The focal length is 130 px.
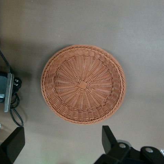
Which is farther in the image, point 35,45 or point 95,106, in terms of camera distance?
point 95,106

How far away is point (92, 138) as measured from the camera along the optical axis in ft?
1.931

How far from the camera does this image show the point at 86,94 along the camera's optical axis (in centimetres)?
50.8

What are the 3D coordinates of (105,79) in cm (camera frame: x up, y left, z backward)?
(0.8, -8.4, -48.2)

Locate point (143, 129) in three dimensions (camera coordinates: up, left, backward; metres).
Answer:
(-0.202, -0.258, -0.553)

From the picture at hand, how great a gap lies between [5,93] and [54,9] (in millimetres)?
327

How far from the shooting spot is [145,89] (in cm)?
49.6

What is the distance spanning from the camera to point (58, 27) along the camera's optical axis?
452mm

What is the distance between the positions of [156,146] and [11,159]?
639 mm

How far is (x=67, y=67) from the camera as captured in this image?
480mm

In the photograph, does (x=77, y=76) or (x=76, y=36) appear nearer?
(x=76, y=36)

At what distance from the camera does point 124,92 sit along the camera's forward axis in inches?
17.66

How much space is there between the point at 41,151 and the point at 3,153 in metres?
0.628

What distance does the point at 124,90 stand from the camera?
0.447 metres

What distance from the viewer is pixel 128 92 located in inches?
19.91

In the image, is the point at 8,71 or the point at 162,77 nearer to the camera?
the point at 162,77

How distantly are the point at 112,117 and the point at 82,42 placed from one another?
0.319 metres
